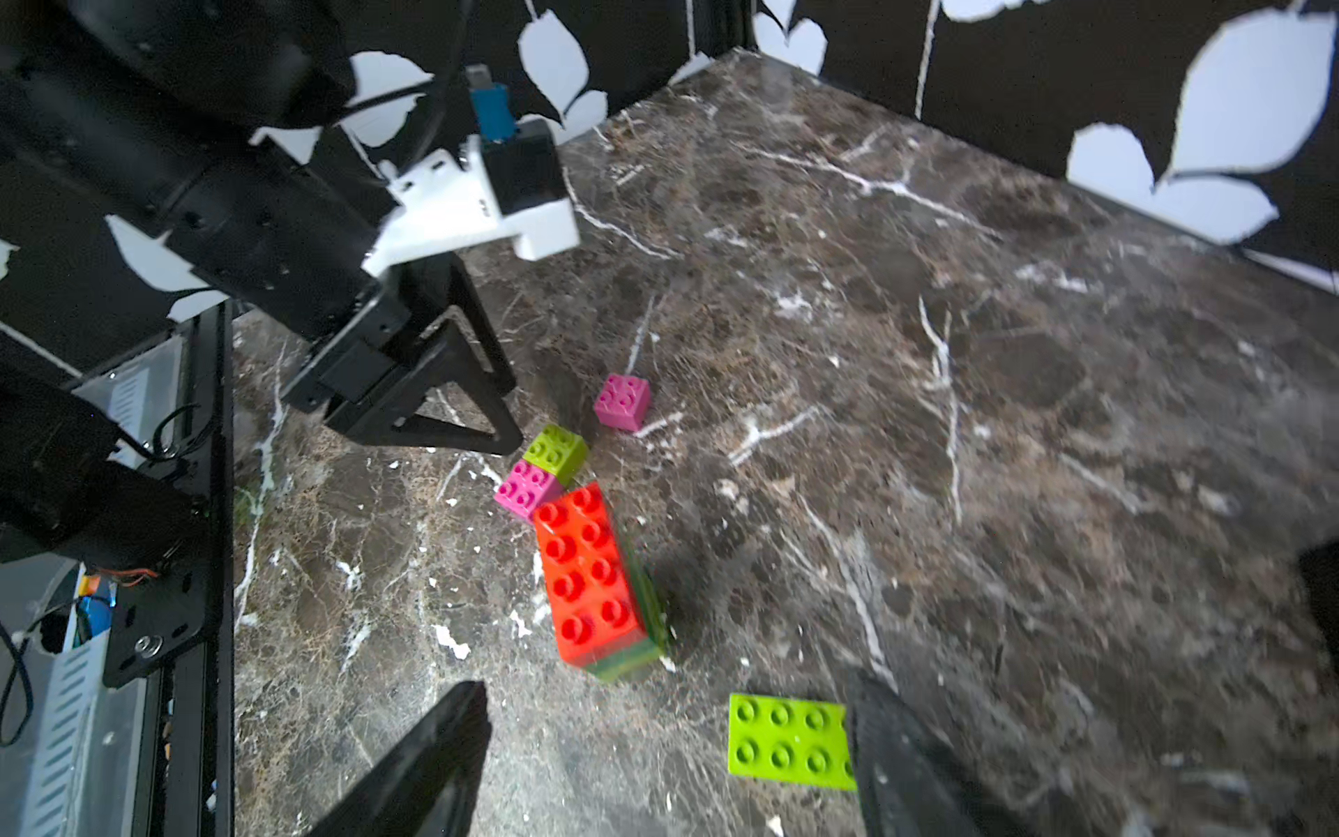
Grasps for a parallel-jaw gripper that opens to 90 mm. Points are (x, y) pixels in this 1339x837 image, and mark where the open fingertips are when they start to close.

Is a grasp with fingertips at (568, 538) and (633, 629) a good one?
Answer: No

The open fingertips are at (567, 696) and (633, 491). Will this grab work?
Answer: Yes

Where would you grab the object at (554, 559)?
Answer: [[543, 606], [655, 558]]

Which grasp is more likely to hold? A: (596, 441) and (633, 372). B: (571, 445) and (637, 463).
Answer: A

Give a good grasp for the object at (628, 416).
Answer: [[615, 444], [649, 375]]

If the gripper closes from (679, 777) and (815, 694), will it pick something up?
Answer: No

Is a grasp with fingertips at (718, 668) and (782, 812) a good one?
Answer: No

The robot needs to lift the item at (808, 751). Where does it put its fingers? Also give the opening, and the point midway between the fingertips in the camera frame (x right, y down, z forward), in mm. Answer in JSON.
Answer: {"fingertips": [[782, 674], [786, 812]], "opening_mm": 54, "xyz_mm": [59, 141, 229]}

